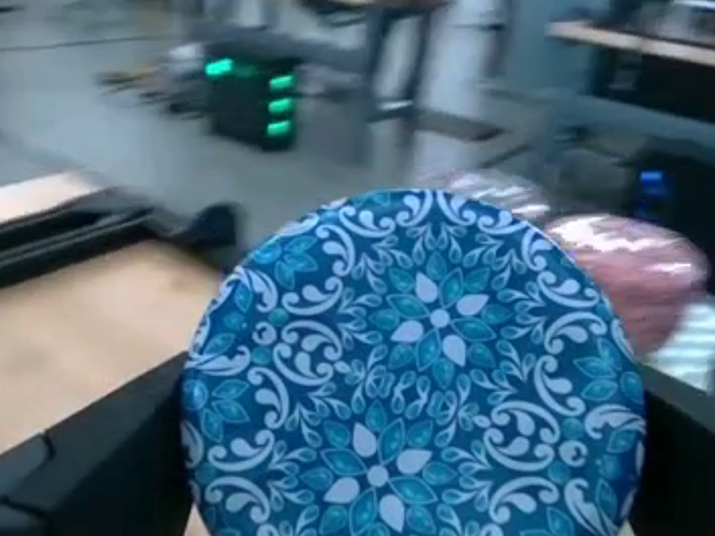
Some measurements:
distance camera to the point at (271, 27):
402 centimeters.
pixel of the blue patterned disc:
(415, 386)
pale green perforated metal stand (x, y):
Not in frame.
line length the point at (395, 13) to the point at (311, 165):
83 centimeters.
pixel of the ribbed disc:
Can't see any ribbed disc.
